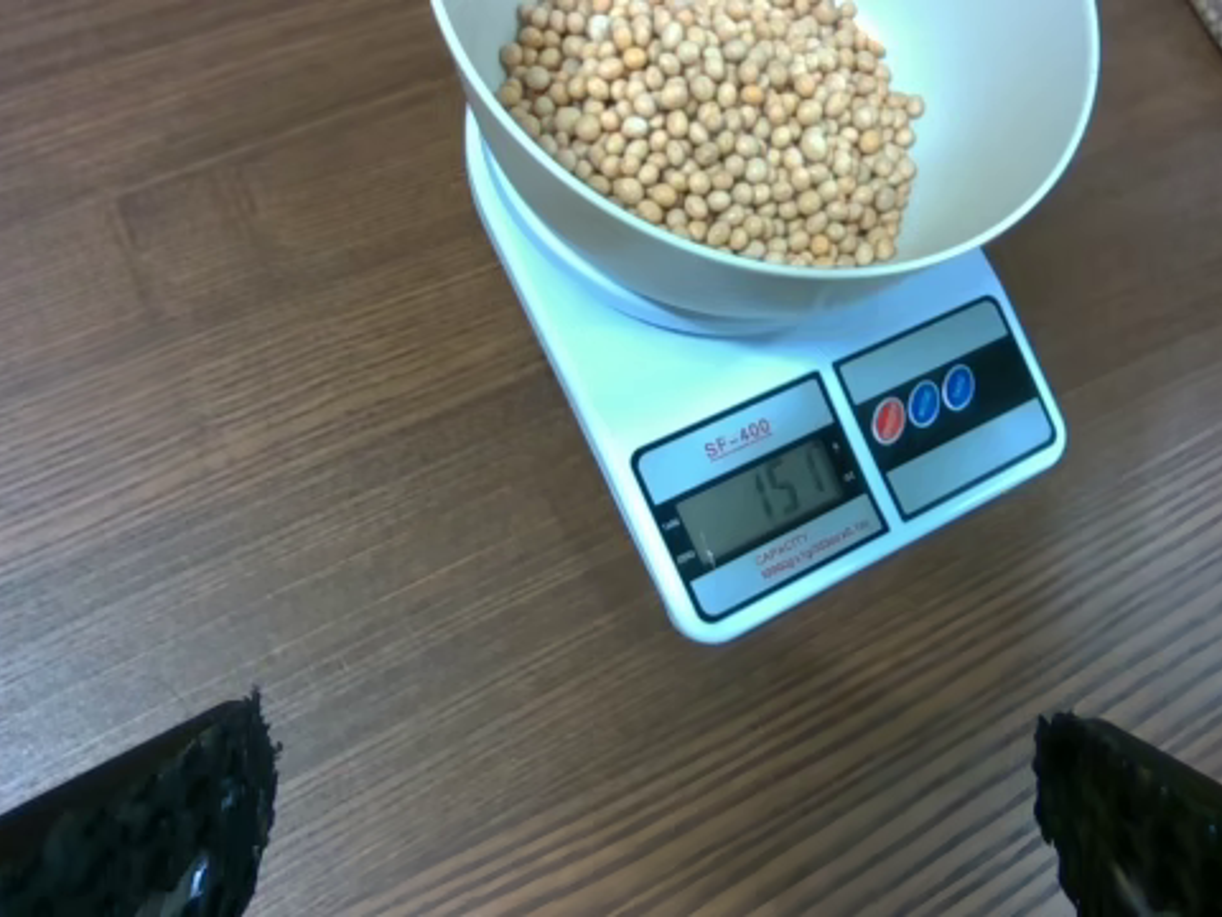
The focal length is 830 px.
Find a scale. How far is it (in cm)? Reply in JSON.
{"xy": [795, 444], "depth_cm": 25.4}
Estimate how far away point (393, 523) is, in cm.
24.4
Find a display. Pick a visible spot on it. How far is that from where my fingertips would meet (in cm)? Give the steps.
Where the fingertips would meet: pixel (667, 754), depth: about 9.5 cm
Display: pixel (780, 492), depth: about 25.1 cm
Ahead = object depth - fingertip depth = 25.1 - 9.5 = 15.6 cm
Right of the fingertips: about 3.3 cm
Down from the fingertips: about -2.4 cm
Total distance = sqrt(ahead^2 + right^2 + down^2) = sqrt(15.6^2 + 3.3^2 + (-2.4)^2) = 16.1 cm
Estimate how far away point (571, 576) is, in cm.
25.1
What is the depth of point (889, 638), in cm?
26.7
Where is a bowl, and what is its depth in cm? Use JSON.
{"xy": [994, 59], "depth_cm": 23.6}
